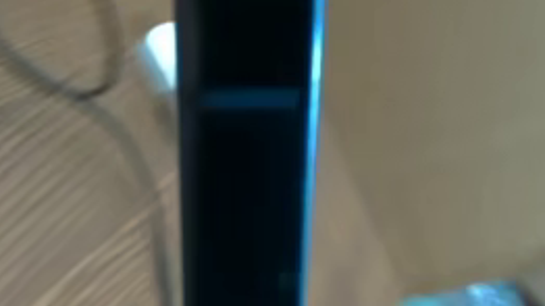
Looking at this photo, what's the depth of point [67, 40], in inches? Round it.
21 inches.
Determine whether point [419, 250] is located at a distance greater than 80 inches from the camera. Return a boolean.
False
Tell me how far into the scene point [383, 209] sits, measured from the camera. I need it in inches. Round it.
42 inches.
i need the depth for point [335, 128]
I need it in inches. Round it.
41 inches.
